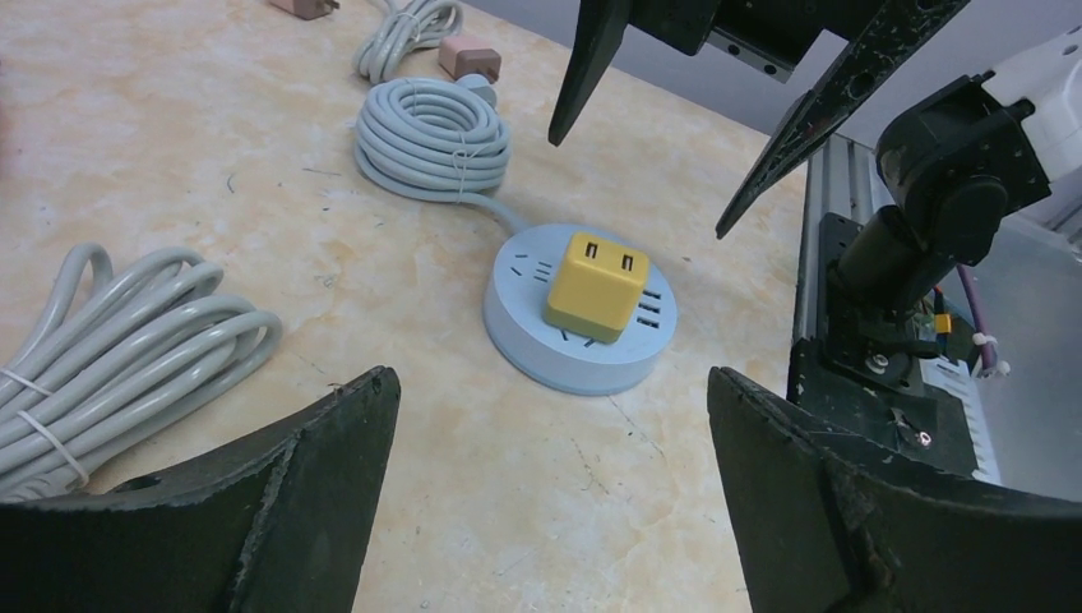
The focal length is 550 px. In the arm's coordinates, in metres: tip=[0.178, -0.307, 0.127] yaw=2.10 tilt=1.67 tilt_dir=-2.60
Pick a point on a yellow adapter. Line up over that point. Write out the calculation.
Yellow adapter: at (595, 294)
Spot straight below the gripper: (487, 550)
Offset right in the image ≈ 0.034 m
Offset up in the image ≈ 0.098 m
Image right, in the arm's axes = (cos(yaw), sin(yaw)) = (cos(2.10), sin(2.10)) = (-0.505, 0.863)
Image up, in the arm's axes = (-sin(yaw), cos(yaw)) = (-0.863, -0.505)
Move = offset right × image right + offset up × image up = 0.034 × (-0.505, 0.863) + 0.098 × (-0.863, -0.505) = (-0.102, -0.020) m
New position = tip + move = (0.178, -0.307) + (-0.102, -0.020) = (0.076, -0.327) m
Distance to move = √((-0.102)² + (-0.020)²) = 0.104 m
Lined up before the move (within 0.02 m)? 0.104 ≥ 0.02, so no
